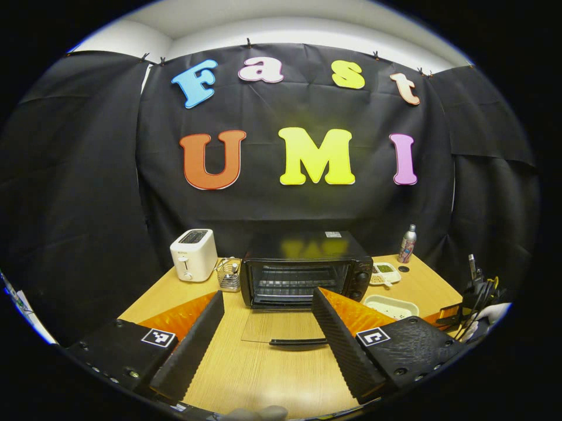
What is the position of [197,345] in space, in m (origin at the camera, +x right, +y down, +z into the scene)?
(-0.046, 0.087, 0.071)

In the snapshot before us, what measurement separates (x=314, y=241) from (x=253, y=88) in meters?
0.808

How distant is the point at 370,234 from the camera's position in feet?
2.674

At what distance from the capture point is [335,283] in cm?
51.4

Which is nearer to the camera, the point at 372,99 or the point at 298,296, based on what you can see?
the point at 298,296

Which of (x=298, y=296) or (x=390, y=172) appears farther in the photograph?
(x=390, y=172)

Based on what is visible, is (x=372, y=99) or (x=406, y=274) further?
(x=372, y=99)

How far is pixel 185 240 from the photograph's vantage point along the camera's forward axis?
578mm

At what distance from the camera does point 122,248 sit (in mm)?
592

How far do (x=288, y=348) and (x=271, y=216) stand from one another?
588 millimetres

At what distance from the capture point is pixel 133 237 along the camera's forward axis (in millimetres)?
657

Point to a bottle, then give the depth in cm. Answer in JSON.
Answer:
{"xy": [407, 244], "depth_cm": 62.2}

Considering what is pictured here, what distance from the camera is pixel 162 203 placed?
30.27 inches

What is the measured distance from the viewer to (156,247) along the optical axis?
2.619 feet

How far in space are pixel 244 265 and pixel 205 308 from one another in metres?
0.323

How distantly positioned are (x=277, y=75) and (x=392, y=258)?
3.626ft

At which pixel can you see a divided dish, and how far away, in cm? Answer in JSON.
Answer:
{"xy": [383, 273], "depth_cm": 56.9}

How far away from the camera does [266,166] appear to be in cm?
78.2

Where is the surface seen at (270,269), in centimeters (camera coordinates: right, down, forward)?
(-3.5, 22.6, 60.5)

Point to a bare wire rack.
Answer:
(295, 280)
